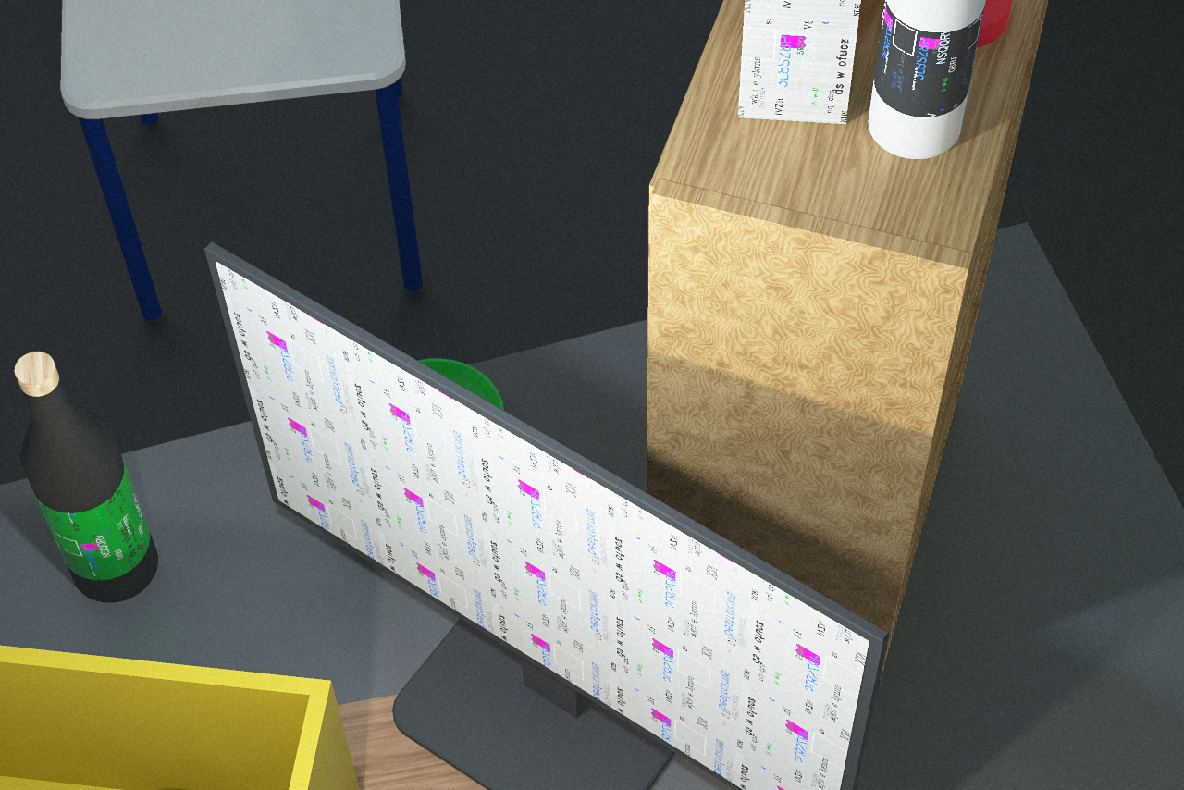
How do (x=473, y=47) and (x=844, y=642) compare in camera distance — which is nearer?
(x=844, y=642)

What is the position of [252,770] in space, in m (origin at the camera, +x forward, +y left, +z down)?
(1.652, 0.267, 0.296)

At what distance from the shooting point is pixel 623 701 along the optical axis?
1.626 meters

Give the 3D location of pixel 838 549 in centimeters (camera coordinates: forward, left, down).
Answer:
(161.0, -18.9, 11.8)

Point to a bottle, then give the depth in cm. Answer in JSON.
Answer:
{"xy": [83, 488], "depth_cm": 167.5}

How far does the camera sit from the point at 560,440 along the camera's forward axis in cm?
191.0

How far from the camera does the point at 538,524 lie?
4.877ft

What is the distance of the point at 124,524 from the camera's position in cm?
174.6

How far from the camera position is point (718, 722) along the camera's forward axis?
1.546 metres

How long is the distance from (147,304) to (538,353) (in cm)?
119.1

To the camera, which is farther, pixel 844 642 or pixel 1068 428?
pixel 1068 428

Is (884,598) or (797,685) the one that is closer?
(797,685)

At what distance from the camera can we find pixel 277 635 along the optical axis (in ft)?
5.910

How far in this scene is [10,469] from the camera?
288.7cm

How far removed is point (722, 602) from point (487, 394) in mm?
565

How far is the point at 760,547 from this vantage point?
5.395ft

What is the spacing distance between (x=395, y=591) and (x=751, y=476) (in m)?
0.403

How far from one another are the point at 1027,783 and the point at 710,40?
0.691 m
